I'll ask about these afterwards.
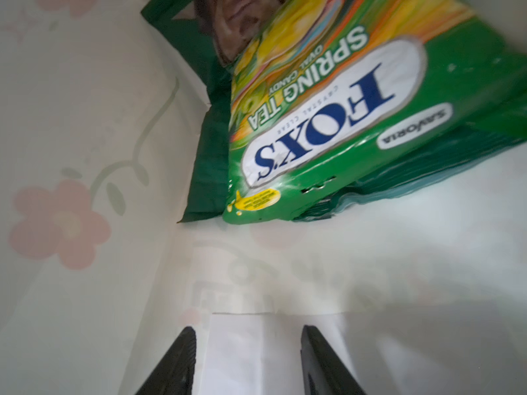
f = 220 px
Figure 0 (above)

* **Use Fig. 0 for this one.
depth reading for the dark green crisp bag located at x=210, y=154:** 18.9 cm
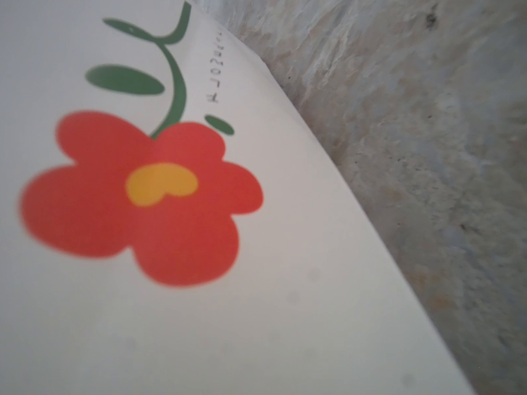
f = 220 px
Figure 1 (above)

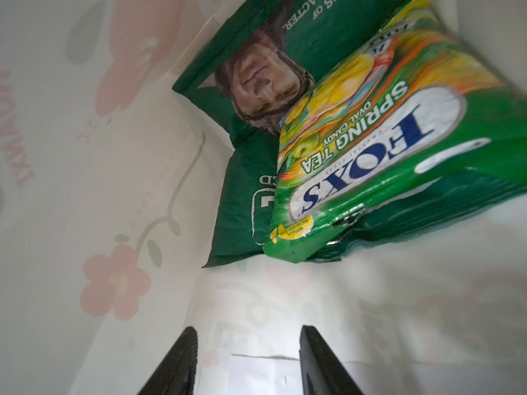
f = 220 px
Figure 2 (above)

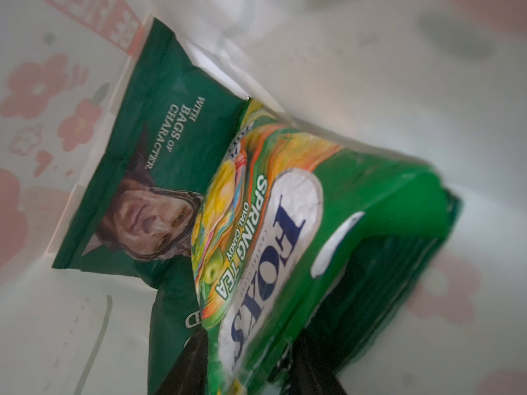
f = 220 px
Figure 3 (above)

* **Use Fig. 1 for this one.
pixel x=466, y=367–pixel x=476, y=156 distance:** 7.4 cm
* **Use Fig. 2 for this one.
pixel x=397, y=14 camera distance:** 16.3 cm
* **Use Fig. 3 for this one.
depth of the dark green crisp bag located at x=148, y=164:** 15.0 cm
